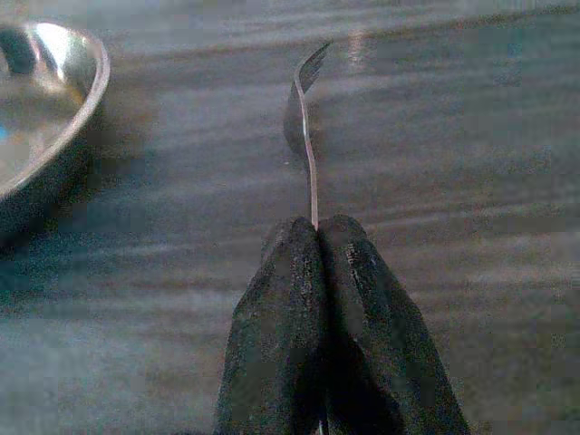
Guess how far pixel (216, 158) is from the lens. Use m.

0.138 meters

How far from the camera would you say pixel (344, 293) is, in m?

0.066 meters

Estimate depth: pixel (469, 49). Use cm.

17.2 centimeters

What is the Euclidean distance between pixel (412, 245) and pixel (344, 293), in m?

0.048 meters

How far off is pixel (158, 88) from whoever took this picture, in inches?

6.8 inches

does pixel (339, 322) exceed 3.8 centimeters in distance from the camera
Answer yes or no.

yes

